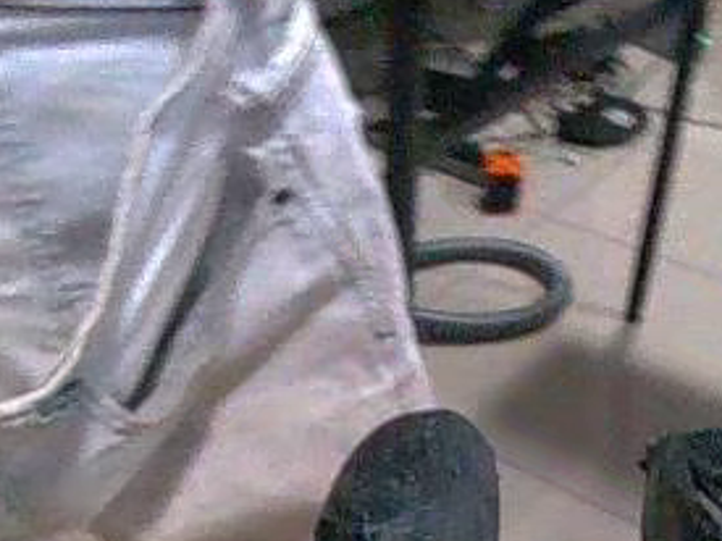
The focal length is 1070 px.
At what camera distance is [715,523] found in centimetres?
7.1

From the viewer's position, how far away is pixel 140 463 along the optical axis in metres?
0.434

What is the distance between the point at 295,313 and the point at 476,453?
1.076 ft

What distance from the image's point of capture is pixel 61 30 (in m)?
0.368

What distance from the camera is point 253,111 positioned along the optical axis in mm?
373

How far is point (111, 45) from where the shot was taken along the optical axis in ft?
1.209

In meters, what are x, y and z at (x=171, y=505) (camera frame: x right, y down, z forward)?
(-0.080, 0.100, 0.451)

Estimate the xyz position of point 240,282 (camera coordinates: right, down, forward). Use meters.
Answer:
(-0.044, 0.006, 0.400)

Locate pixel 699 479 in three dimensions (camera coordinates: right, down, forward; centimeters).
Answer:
(2.5, 1.5, 7.5)

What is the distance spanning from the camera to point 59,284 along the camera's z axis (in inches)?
14.85

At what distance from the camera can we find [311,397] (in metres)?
0.426

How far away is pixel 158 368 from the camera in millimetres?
411

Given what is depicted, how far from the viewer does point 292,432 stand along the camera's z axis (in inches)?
17.00

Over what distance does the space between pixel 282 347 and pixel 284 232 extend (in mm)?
50

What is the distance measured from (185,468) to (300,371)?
0.069 metres
